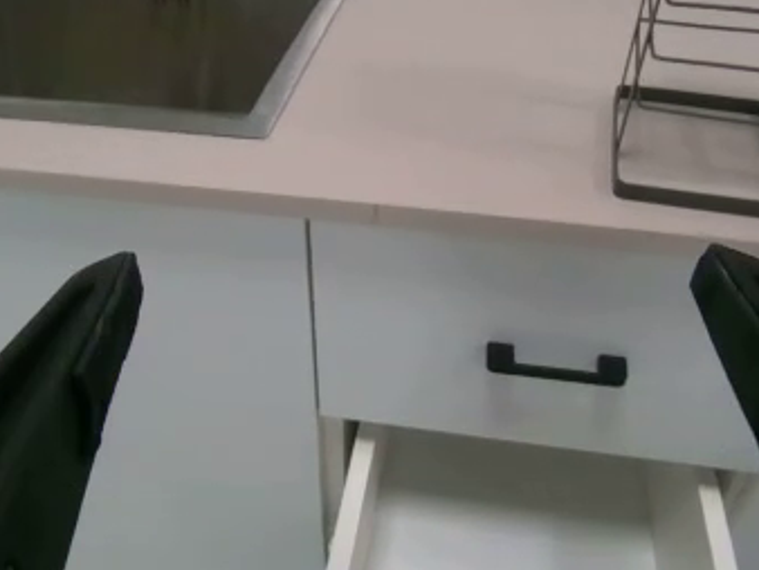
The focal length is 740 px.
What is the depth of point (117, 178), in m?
0.487
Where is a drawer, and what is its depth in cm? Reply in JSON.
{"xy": [540, 557], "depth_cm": 73.0}
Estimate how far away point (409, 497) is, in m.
0.774
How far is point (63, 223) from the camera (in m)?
0.535
